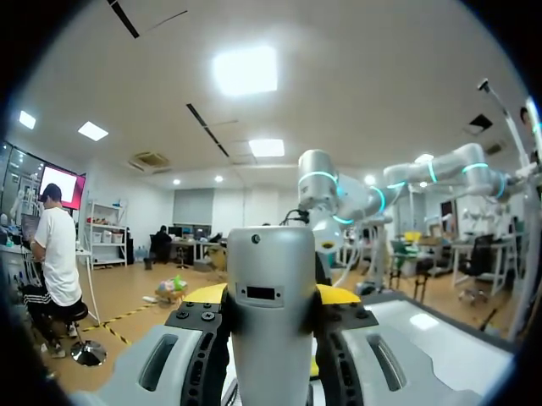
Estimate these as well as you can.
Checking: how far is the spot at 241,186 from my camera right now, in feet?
Roughly 17.1 feet.
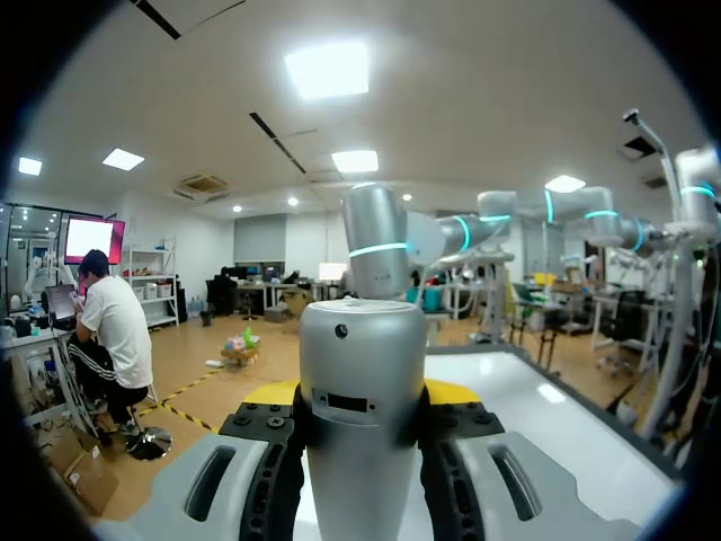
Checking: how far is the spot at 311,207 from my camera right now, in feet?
Roughly 16.7 feet.
